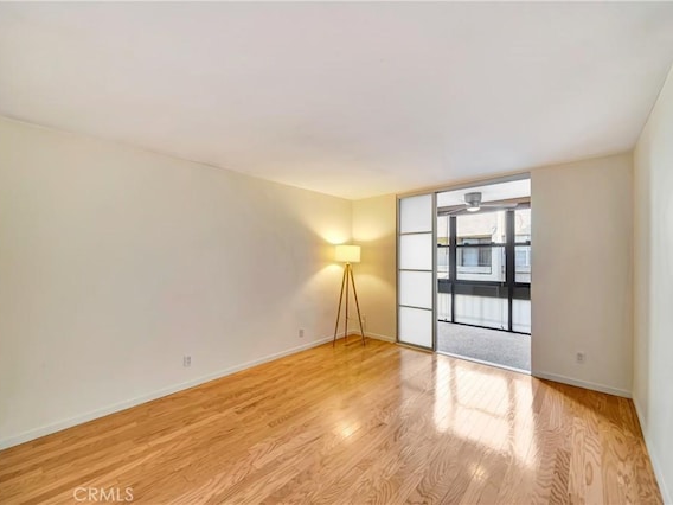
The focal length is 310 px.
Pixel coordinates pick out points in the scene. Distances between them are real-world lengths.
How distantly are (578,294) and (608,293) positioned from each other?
236 millimetres

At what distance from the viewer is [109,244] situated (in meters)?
2.63

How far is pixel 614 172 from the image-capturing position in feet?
10.5

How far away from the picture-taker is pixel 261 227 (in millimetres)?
3916

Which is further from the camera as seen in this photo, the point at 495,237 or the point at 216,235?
the point at 495,237

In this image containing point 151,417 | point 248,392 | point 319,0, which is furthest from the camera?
point 248,392

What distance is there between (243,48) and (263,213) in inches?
100

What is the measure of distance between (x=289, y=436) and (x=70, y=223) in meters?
2.45

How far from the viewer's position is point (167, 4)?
4.04 ft

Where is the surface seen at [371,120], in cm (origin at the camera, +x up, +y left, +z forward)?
(99, -25, 232)

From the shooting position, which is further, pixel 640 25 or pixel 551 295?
pixel 551 295

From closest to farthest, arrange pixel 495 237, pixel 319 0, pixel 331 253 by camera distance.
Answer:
1. pixel 319 0
2. pixel 331 253
3. pixel 495 237

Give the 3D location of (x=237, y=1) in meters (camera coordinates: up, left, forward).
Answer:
(1.02, 0.41, 1.24)

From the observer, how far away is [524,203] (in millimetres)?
5597

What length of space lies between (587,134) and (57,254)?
443cm

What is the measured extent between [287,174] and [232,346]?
2.17 meters

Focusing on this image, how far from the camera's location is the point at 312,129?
2474mm

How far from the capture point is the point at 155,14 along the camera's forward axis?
128 centimetres

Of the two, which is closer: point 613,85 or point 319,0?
point 319,0

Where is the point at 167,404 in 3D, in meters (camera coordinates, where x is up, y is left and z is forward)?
(-1.42, 1.59, 2.81)

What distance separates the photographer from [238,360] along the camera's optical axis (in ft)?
11.9

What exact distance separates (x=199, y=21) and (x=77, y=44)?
67 centimetres

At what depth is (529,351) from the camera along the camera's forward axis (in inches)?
180
